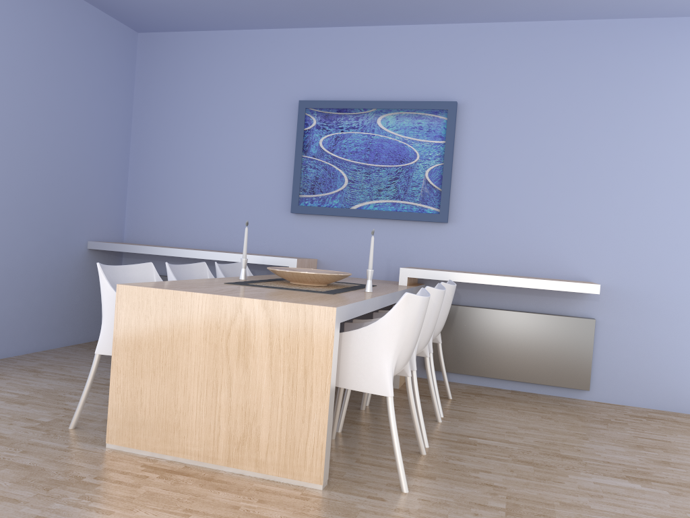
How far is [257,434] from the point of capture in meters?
2.41

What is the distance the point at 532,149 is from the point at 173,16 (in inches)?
119

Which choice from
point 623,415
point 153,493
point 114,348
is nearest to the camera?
point 153,493

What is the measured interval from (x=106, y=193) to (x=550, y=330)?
3721mm

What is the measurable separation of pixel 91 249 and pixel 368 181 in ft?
7.71

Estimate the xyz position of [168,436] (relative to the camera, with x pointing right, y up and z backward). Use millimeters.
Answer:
(-748, -748, -2527)

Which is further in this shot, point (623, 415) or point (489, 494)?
point (623, 415)

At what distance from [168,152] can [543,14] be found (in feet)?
10.5

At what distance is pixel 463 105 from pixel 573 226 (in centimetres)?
120

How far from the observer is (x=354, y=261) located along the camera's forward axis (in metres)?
4.73

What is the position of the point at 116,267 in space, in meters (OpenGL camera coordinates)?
(-1.16, -0.04, -3.05)

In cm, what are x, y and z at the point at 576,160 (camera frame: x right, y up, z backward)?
(165, 70, -427)

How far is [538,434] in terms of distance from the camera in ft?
10.9

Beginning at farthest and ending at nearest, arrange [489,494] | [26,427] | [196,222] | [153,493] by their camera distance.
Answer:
1. [196,222]
2. [26,427]
3. [489,494]
4. [153,493]

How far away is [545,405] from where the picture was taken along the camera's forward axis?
4.00m

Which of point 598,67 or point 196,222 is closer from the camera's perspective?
point 598,67

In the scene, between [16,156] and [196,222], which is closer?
[16,156]

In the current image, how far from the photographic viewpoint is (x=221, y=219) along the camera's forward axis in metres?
5.05

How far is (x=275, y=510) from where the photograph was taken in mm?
2128

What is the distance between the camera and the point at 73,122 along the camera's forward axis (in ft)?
15.2

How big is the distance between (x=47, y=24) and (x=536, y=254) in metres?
3.89

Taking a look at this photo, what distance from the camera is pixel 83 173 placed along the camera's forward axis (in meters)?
4.76

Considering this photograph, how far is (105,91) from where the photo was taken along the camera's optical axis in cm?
493
